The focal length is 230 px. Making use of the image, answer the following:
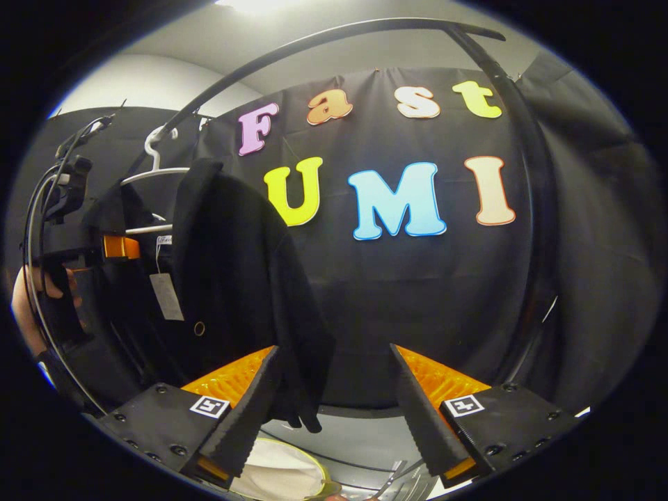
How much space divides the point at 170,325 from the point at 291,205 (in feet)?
2.496

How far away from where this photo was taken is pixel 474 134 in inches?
26.14

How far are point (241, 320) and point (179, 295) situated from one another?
9.5cm

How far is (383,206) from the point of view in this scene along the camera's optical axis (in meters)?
0.800

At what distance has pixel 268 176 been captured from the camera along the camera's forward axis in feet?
3.270

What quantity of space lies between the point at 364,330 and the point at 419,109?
1.094 metres

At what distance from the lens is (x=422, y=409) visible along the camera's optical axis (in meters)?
0.067

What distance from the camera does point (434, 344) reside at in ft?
2.488

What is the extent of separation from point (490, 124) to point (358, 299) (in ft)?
3.423

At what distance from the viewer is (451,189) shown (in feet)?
2.340

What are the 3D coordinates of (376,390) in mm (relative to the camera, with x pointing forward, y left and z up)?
(834, -195, -736)

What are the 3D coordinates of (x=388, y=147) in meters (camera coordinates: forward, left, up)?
(0.795, -0.218, 0.469)

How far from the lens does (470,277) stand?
706 mm

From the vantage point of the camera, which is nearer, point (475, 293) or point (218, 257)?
point (218, 257)

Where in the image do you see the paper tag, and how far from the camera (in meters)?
(166, 296), 0.275 meters

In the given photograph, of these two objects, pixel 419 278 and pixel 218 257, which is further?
pixel 419 278

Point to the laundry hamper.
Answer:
(284,473)

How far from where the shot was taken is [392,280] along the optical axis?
791 millimetres

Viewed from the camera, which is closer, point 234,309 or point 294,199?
point 234,309
